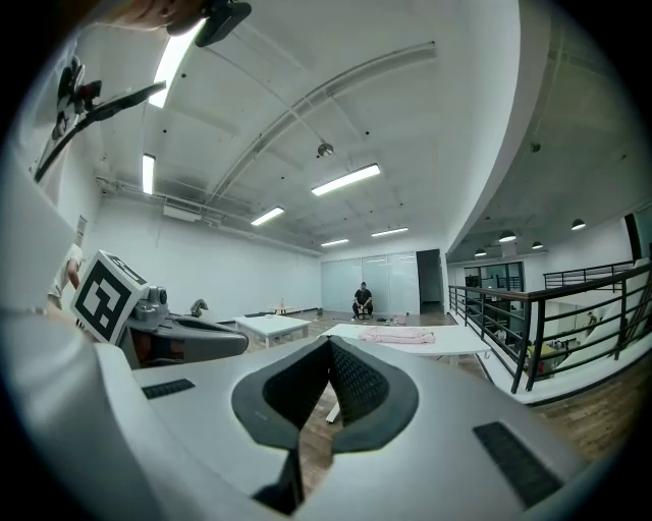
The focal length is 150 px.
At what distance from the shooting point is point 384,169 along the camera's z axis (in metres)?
2.95

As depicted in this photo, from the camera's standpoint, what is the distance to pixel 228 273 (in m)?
4.12

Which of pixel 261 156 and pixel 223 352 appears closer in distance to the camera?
pixel 223 352

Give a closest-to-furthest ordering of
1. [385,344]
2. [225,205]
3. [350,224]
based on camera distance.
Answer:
[385,344] < [225,205] < [350,224]

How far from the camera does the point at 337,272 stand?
678.8 cm

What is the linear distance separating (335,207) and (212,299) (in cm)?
449.8

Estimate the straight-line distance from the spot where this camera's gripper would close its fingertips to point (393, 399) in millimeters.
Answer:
69

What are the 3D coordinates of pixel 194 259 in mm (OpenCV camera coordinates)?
(-3642, -68, 3351)

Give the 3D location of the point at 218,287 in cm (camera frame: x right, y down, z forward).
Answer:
(-315.9, 71.6, 380.1)

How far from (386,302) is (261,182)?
5700 mm

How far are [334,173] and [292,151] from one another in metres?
1.05

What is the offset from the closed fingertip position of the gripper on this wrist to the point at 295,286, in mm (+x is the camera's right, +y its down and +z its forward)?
(-1359, 942, 6096)

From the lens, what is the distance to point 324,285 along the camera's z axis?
703.9 centimetres

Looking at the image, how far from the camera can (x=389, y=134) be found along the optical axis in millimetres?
2063

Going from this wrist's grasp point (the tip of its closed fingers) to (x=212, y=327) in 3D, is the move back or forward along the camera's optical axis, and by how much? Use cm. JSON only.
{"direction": "forward", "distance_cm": 4.6}

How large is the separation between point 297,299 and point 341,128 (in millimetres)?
5764

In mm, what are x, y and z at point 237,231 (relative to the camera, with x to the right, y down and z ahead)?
(-2743, -935, 4170)

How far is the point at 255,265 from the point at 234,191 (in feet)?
7.97

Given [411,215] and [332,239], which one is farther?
[332,239]

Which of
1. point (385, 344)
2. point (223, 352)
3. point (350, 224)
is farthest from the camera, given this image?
point (350, 224)

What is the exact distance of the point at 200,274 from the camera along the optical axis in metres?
3.44

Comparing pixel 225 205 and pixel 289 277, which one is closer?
pixel 225 205

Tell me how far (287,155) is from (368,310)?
4.98m

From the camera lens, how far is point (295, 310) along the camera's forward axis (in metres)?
5.97

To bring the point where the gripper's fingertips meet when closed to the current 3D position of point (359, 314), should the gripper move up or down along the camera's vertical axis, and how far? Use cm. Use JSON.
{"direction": "down", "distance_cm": 176.3}

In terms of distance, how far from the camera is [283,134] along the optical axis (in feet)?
6.76

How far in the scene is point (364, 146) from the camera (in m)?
2.36
